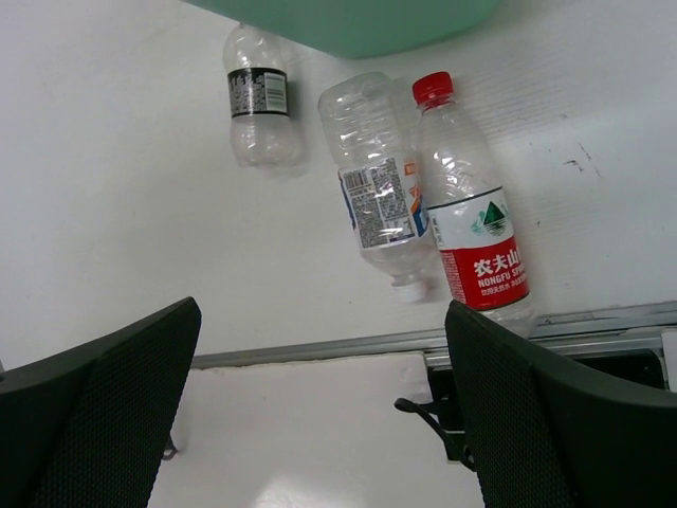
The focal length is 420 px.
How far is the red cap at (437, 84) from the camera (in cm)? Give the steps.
Physical size ≈ 3.0 cm
Endpoints: (414, 93), (451, 80)
Size in the image = √((451 − 414)² + (93 − 80)²) = 39 px
Distance = focal length × physical size / size in the image = 420 × 3.0 / 39 = 32.3 cm
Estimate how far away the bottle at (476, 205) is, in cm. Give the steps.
Physical size ≈ 5.9 cm
Endpoints: (431, 218), (505, 198)
Size in the image = √((505 − 431)² + (218 − 198)²) = 77 px
Distance = focal length × physical size / size in the image = 420 × 5.9 / 77 = 32.2 cm
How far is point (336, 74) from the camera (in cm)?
39.4
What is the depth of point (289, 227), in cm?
45.5
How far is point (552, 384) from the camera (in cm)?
7.5
